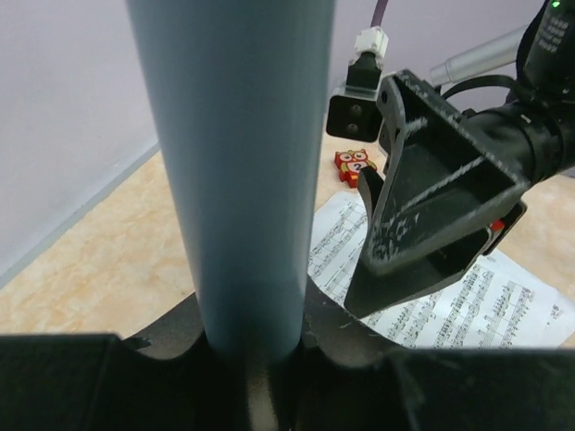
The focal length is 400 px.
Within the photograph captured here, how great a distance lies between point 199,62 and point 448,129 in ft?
0.686

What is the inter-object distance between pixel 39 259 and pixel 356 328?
533 millimetres

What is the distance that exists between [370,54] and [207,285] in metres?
0.274

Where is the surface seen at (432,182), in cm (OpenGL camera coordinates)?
(7.6, 1.7, -21.6)

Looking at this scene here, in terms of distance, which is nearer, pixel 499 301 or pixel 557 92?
pixel 557 92

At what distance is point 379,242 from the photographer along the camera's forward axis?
7.67 inches

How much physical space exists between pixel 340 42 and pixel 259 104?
729 mm

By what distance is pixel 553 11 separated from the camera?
22.8 centimetres

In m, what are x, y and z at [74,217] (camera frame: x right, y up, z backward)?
(-0.306, -0.003, -0.552)

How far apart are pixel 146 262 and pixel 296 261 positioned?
18.65 inches

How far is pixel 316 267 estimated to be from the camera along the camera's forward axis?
0.501 m

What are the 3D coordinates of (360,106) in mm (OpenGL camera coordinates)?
(53, 79, -296)

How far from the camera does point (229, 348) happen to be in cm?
7.4

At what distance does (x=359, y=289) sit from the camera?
0.234 meters

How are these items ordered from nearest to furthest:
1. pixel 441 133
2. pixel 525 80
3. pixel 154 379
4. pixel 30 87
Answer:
1. pixel 154 379
2. pixel 441 133
3. pixel 525 80
4. pixel 30 87

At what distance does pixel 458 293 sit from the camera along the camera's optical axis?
18.93 inches

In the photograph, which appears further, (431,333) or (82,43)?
(82,43)

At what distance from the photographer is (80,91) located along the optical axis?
524 millimetres

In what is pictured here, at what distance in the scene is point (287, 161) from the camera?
5.0 cm

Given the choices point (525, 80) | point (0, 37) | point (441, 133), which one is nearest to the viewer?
point (441, 133)

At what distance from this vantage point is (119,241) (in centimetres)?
52.2

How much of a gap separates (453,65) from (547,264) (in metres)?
0.272

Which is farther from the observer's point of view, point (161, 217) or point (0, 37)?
point (161, 217)
